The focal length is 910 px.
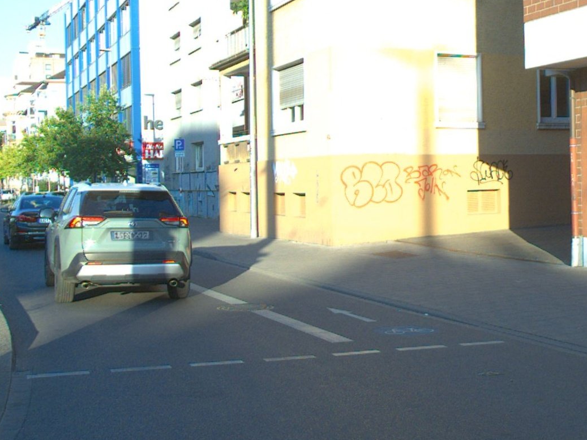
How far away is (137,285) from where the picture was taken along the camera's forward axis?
12.6 m

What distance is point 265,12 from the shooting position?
26.6m

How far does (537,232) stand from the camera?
70.8 feet

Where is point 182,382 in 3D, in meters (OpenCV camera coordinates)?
(-0.88, 1.24, 7.50)

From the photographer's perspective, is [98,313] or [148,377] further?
[98,313]

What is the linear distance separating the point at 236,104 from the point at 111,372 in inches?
1229

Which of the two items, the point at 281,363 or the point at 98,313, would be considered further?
the point at 98,313

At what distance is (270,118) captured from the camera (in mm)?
26456

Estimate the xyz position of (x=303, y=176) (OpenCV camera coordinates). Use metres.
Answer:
(0.25, -1.08, 23.92)

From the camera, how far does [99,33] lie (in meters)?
72.6

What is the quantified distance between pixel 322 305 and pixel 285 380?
486 centimetres

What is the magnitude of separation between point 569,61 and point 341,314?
638 centimetres

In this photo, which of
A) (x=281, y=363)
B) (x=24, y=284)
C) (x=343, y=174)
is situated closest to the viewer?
(x=281, y=363)

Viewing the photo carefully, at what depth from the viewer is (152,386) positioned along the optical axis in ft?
24.1

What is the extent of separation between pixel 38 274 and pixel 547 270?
9532 mm

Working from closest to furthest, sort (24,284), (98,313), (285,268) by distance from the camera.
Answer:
(98,313)
(24,284)
(285,268)

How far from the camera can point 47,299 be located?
44.3 feet

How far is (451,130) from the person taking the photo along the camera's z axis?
23008 mm

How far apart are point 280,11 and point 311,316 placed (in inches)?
615

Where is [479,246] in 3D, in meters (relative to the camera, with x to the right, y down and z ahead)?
(3.99, 0.55, 19.36)

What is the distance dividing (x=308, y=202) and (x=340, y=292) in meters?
9.64

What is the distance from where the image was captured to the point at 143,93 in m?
58.3

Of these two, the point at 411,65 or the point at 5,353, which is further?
the point at 411,65
